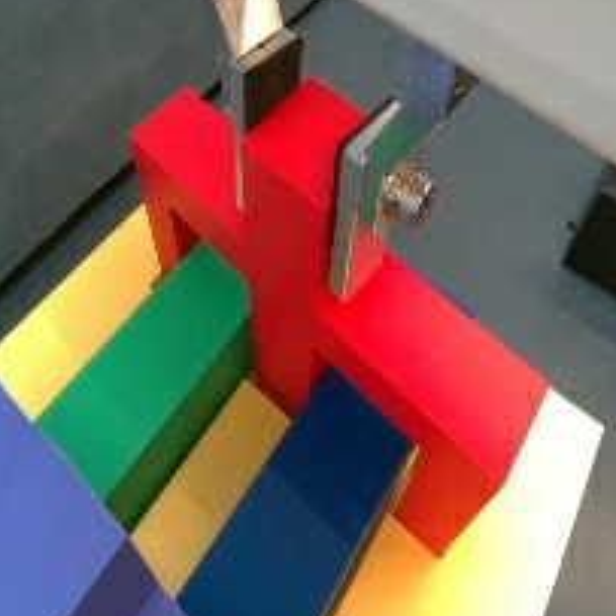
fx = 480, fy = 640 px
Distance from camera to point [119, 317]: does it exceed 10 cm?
yes
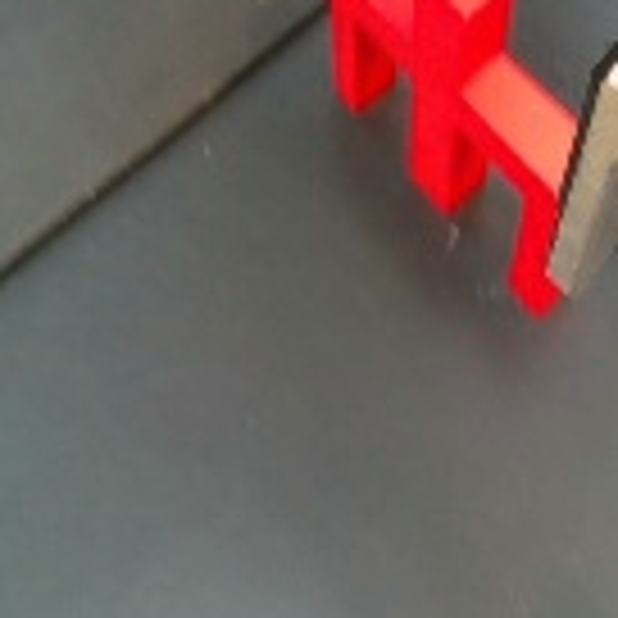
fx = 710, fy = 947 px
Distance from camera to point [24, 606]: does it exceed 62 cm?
no
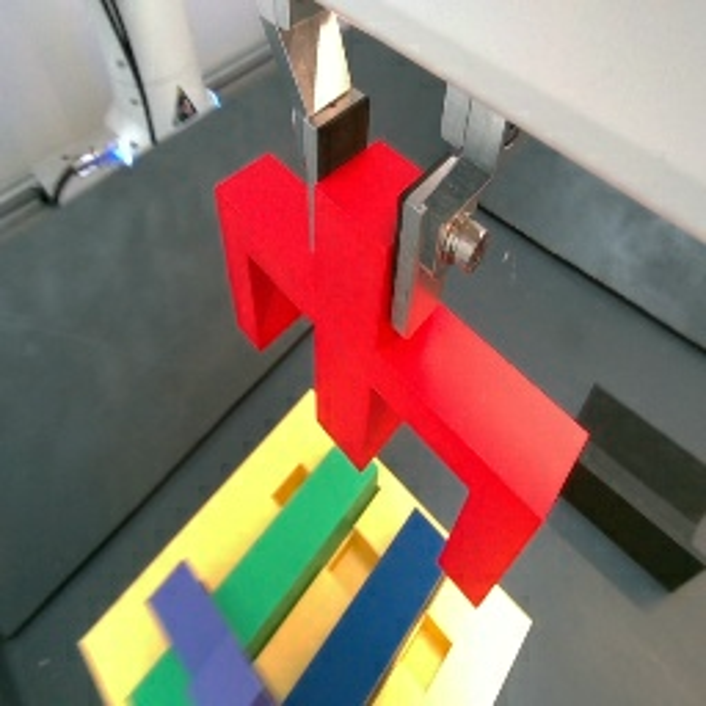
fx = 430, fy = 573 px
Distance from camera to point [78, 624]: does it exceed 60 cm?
no
